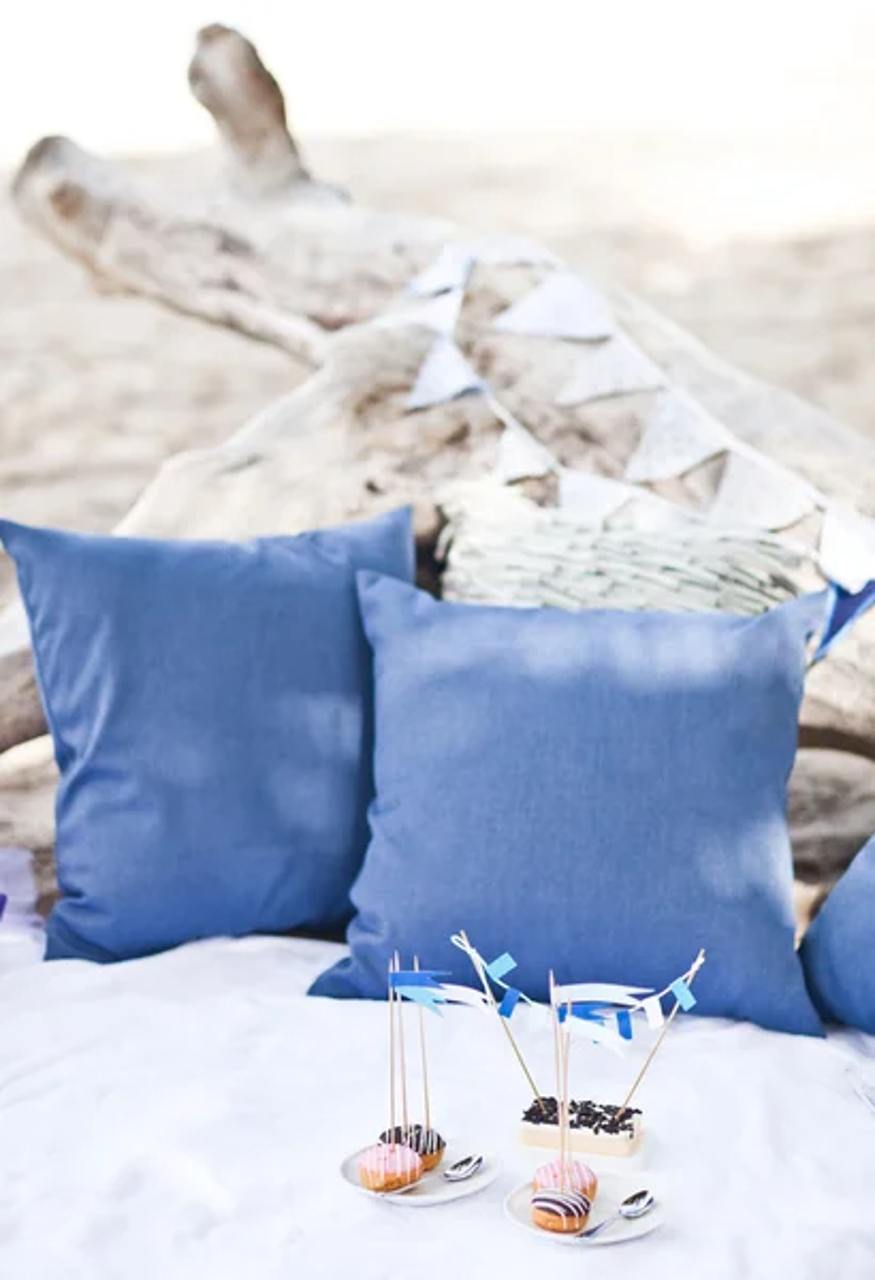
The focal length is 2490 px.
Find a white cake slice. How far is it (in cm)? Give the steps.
Location: (585, 1129)
Edge pixels: (521, 1125), (641, 1133)
Span in pixels = sqrt((641 - 521)**2 + (1133 - 1125)**2) = 120 px
Actual span ~ 10.5 cm
Distance = focal length * actual span / span in pixels = 2490 * 10.5 / 120 = 217.9 cm
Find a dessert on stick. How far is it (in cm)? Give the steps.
Location: (562, 1174)
Edge pixels: (551, 976), (564, 1234)
Span in pixels = sqrt((564 - 551)**2 + (1234 - 976)**2) = 258 px
Actual span ~ 21.2 cm
Distance = focal length * actual span / span in pixels = 2490 * 21.2 / 258 = 204.6 cm
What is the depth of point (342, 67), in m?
3.410
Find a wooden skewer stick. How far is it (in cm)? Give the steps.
Location: (564, 1097)
Edge pixels: (564, 1189), (568, 1005)
Span in pixels = sqrt((568 - 564)**2 + (1189 - 1005)**2) = 184 px
Actual span ~ 15.6 cm
Distance = focal length * actual span / span in pixels = 2490 * 15.6 / 184 = 211.1 cm
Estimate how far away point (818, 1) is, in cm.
333.1
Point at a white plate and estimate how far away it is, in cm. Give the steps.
Location: (430, 1182)
Edge pixels: (344, 1180), (500, 1172)
Span in pixels = sqrt((500 - 344)**2 + (1180 - 1172)**2) = 156 px
Actual span ~ 13.2 cm
Distance = focal length * actual span / span in pixels = 2490 * 13.2 / 156 = 210.7 cm
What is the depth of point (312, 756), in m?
2.816
